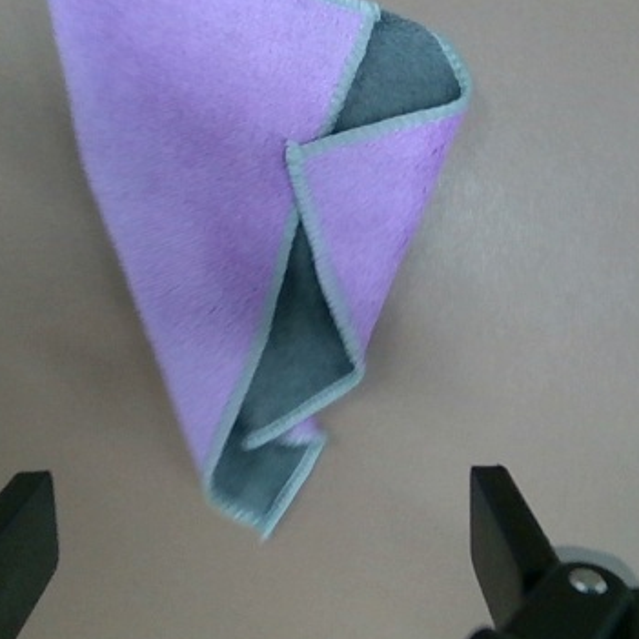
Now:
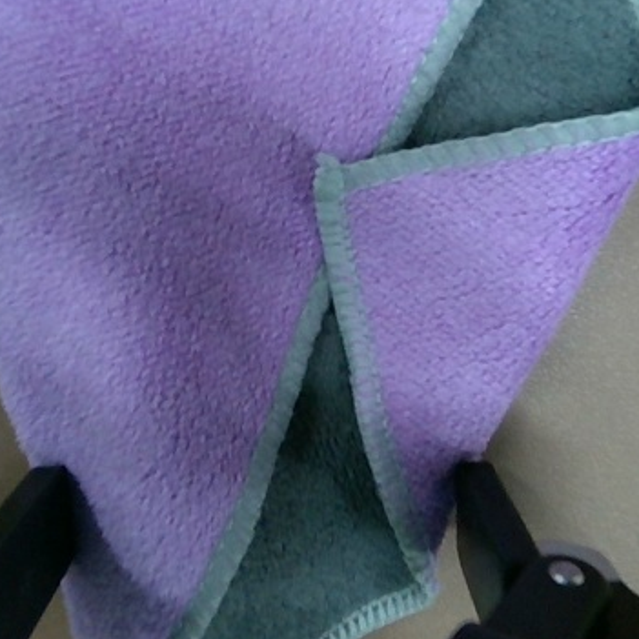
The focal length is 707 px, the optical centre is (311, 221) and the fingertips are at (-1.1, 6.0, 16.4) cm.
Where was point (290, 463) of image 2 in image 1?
[285, 306]
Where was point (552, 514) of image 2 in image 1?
[428, 333]
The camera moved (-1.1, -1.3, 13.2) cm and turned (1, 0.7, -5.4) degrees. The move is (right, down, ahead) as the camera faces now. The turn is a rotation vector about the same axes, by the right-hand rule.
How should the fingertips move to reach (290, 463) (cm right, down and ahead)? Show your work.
Match in image 1: (285, 306)
Lens distortion: small
Corrected for the turn = (285, 306) rotated by (-1, -0.7, 5.4) degrees = (268, 315)
Parallax in y = 315 - 463 = -148 px
Pixels from centre = 315 - 221 = 94 px
Depth = (focal length * move down - pixels from centre * move ahead) / parallax = (707 * (-1.3) - 94 * 13.2) / (-148) = (-919.1 - 1240.8) / (-148) = -2159.9 / (-148) = 14.6 cm
Right of the camera = (x - centre x) * depth / focal length = (290 - 311) * 14.6 / 707 = -0.4 cm
Down from the camera = (y - centre y) * depth / focal length = (463 - 221) * 14.6 / 707 = 5.0 cm
Offset = (right, down, depth) - fingertips = (-0.4, 5.0, 14.6) - (-1.1, 6.0, 16.4) = (0.7, -1.0, -1.8) cm
Between the fingers? maybe
